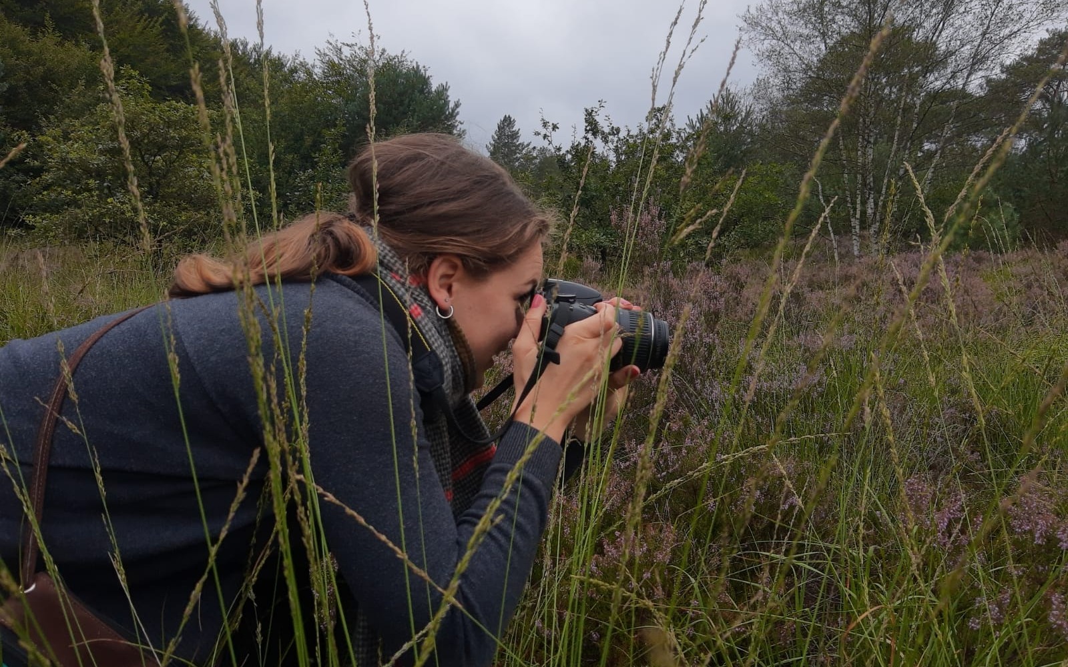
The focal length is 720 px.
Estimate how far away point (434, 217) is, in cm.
82.0
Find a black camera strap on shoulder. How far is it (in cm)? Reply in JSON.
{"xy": [430, 359], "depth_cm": 78.7}
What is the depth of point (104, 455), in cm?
64.9
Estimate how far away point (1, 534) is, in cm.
64.7
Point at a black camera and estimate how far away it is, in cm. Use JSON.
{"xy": [631, 323], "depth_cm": 86.1}
